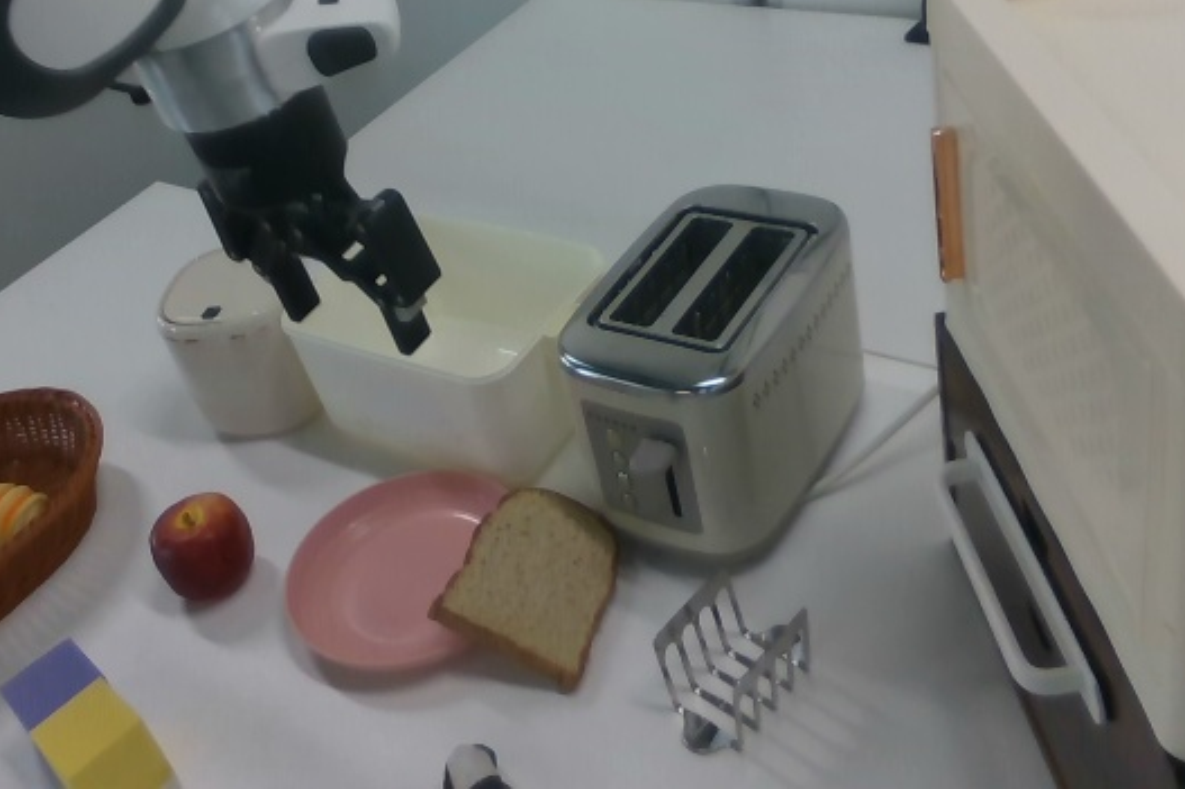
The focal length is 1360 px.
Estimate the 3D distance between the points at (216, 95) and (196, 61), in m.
0.020
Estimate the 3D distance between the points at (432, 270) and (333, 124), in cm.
9.2
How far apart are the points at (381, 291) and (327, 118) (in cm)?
9.7
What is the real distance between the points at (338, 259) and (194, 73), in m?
0.133
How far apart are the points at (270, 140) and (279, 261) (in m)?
0.136
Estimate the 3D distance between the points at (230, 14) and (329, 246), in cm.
14.4
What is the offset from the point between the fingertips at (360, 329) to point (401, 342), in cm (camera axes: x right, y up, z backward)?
2.7, -0.5, 4.2
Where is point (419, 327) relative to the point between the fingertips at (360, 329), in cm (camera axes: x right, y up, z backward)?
3.7, 0.4, 4.6
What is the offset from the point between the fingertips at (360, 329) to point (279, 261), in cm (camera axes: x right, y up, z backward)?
-4.8, 3.9, -0.3
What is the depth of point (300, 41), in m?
0.651
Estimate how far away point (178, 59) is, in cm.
64.0
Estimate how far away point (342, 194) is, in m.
0.713
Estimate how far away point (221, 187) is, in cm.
70.2
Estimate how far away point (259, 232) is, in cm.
74.8
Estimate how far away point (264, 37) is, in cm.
64.4
